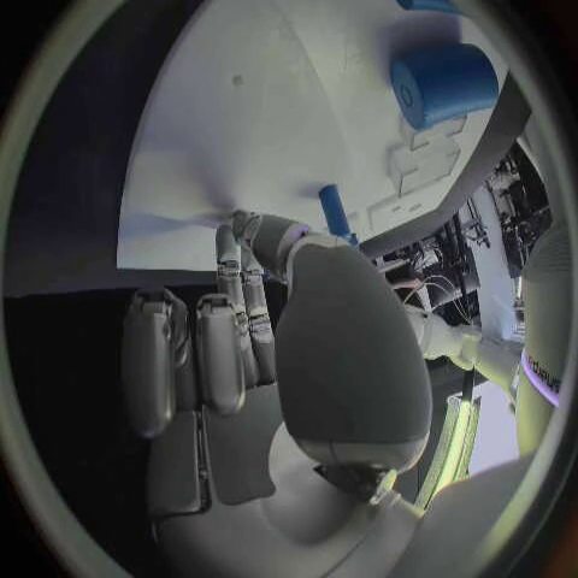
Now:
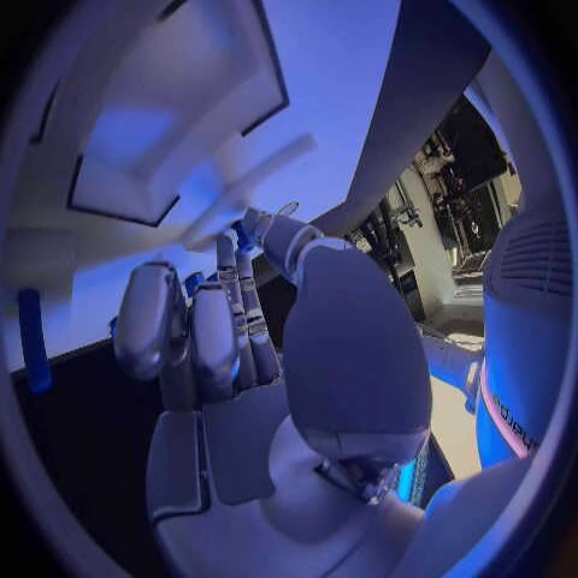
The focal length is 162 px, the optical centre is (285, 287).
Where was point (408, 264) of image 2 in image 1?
[475, 282]
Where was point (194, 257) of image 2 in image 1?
[363, 222]
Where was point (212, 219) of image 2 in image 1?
[391, 203]
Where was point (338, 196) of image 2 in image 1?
[434, 206]
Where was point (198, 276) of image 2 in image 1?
[355, 237]
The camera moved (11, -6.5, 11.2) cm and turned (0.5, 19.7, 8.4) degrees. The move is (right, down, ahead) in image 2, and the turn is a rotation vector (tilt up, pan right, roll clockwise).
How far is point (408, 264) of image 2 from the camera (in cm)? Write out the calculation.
Same point in image 1: (475, 282)
Lens distortion: too large to triangulate
Depth ≈ 122.0 cm
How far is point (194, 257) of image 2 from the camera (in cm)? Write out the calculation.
Same point in image 1: (363, 222)
Lens distortion: too large to triangulate
Depth ≈ 13.9 cm
